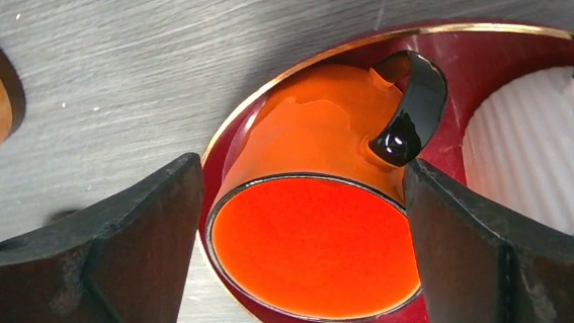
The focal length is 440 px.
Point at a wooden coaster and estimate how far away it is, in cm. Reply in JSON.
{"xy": [1, 109], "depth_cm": 25.8}
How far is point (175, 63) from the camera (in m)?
0.23
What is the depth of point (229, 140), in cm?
24.6
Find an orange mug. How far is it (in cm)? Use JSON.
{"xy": [308, 241], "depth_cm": 16.7}
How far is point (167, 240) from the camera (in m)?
0.11
